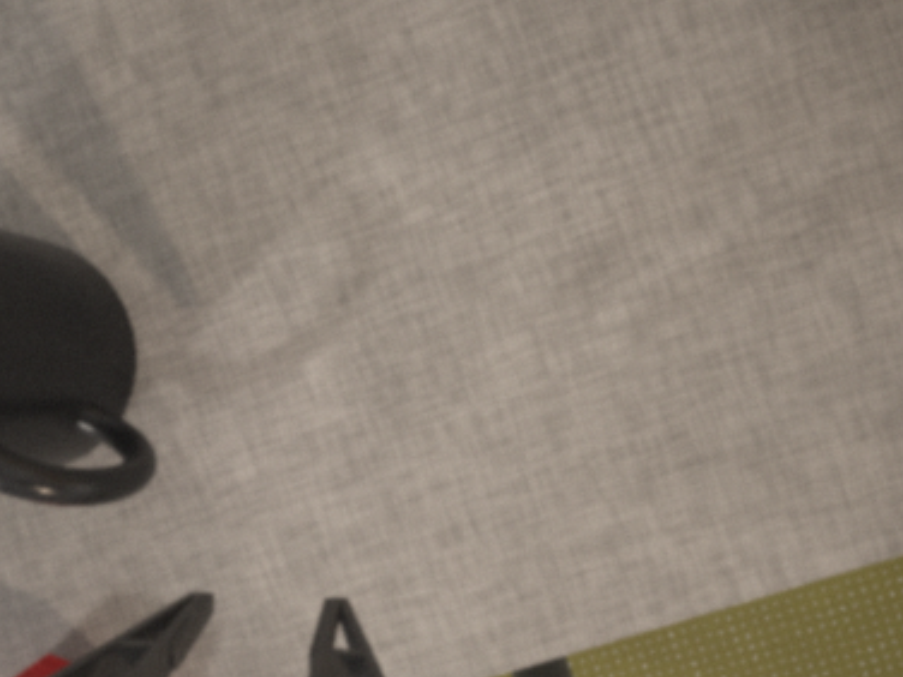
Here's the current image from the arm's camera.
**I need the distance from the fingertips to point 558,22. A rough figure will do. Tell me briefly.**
Looks like 8 in.

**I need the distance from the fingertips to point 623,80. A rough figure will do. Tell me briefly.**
Looks like 8 in.

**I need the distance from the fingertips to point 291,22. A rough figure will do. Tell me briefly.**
Looks like 7 in.

